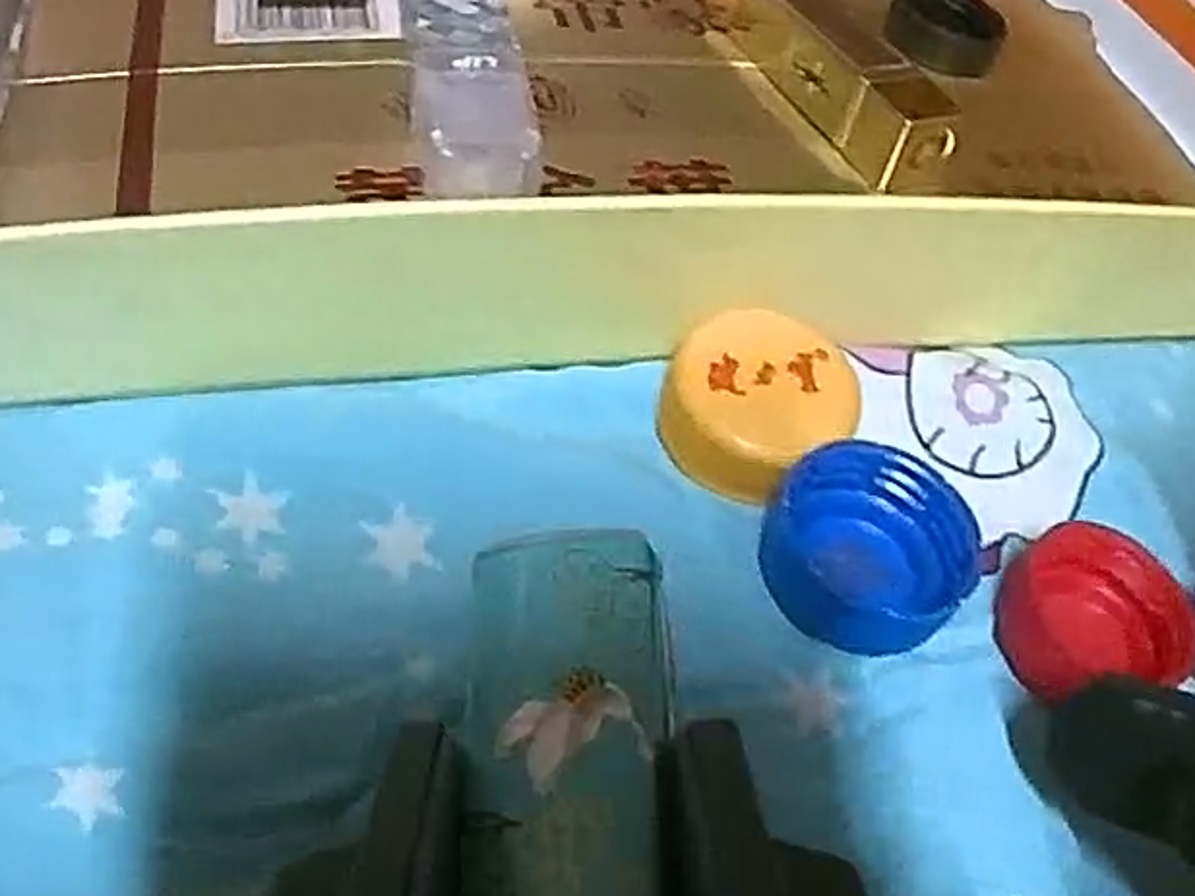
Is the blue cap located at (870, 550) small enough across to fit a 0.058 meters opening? yep
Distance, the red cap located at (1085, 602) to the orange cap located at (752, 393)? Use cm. Just about 5.8 centimeters.
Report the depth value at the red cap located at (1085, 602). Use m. Roughly 0.158 meters from the viewpoint.
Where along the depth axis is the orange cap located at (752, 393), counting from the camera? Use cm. It's roughly 17.2 centimeters from the lens.
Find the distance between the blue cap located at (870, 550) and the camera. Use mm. It's 167 millimeters away.
